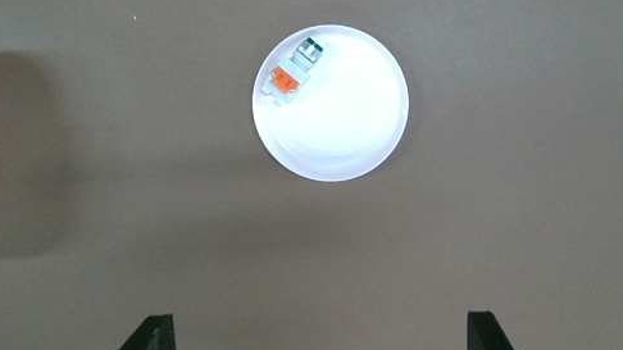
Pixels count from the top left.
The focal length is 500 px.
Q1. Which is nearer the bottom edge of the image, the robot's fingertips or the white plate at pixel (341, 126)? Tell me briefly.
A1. The robot's fingertips are nearer the bottom of the image than the white plate at pixel (341, 126).

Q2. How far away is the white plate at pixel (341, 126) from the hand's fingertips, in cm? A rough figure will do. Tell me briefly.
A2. approx 45 cm

